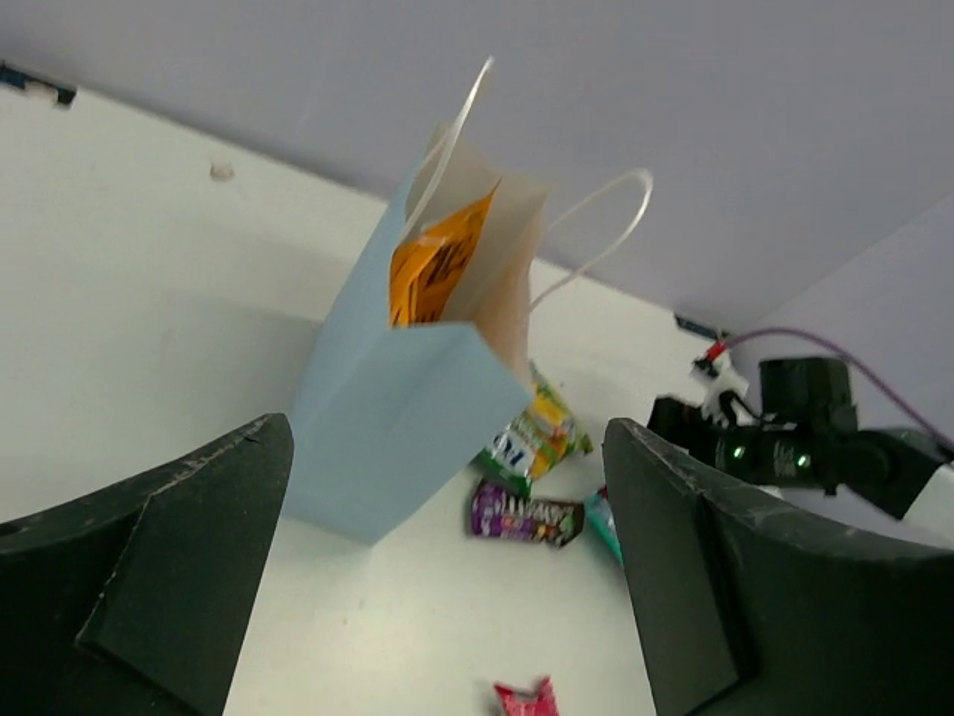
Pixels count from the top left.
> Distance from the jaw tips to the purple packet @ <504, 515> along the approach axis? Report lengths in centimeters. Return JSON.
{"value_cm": 16.8}
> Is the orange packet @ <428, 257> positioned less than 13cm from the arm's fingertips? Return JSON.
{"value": false}
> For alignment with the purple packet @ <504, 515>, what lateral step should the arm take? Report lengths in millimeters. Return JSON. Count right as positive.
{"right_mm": 42}
